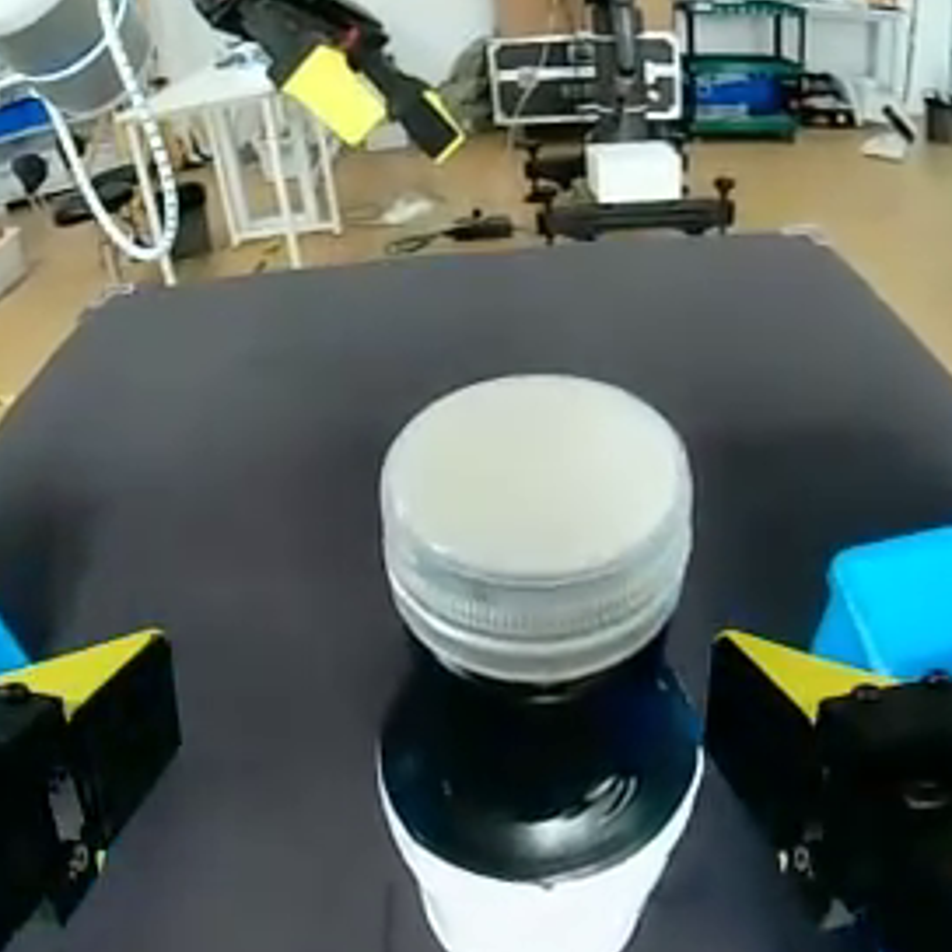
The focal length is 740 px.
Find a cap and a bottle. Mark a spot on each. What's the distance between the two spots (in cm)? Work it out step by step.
Cap: pixel (533, 488), depth ≈ 8.8 cm
Bottle: pixel (540, 733), depth ≈ 9.4 cm
Offset in the image plane ≈ 3.6 cm
Depth offset = 9.4 - 8.8 = 0.6 cm
Total distance = √(offset in the image plane² + depth offset²) = √(3.6² + 0.6²) = 3.6 cm
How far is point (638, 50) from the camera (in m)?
2.272
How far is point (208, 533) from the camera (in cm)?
37.3
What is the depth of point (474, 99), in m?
4.046
